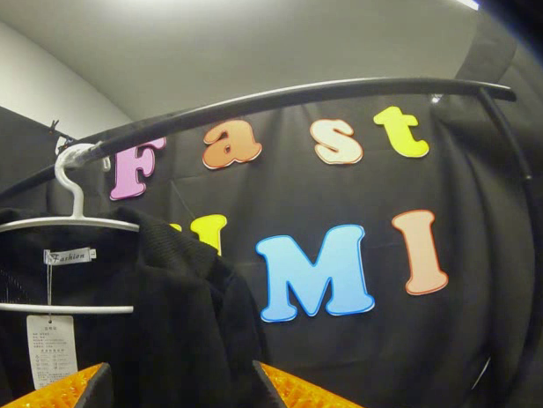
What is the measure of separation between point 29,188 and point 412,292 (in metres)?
0.92

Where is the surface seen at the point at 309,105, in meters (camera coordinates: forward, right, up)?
(1.077, 0.177, 0.449)

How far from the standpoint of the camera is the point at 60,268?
0.650ft

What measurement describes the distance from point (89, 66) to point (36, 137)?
4.567 feet

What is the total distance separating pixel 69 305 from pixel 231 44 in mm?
2383

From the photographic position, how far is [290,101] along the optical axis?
0.678 feet

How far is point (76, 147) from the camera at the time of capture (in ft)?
0.77

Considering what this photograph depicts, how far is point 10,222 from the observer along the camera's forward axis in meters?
0.17

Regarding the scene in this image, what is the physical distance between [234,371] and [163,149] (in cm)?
101.0

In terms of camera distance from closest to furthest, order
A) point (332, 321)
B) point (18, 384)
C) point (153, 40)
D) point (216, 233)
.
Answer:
point (18, 384)
point (332, 321)
point (216, 233)
point (153, 40)

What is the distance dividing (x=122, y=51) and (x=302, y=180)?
1989 mm

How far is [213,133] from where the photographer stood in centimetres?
105.8

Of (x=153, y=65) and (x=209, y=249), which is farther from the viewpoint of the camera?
(x=153, y=65)

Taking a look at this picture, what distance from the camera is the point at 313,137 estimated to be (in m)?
1.00

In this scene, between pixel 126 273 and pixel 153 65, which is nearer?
pixel 126 273

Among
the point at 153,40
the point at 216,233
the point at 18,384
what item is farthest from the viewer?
the point at 153,40

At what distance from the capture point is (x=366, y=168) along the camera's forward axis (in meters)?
0.92

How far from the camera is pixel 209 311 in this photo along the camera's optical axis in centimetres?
22.2

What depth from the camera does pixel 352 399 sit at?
1.999 ft

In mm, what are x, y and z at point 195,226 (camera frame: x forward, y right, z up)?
(879, -242, -82)

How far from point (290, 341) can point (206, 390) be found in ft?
1.89

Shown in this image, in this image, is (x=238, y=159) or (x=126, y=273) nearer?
(x=126, y=273)

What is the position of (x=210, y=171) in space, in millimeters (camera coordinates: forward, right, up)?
(976, -208, 133)
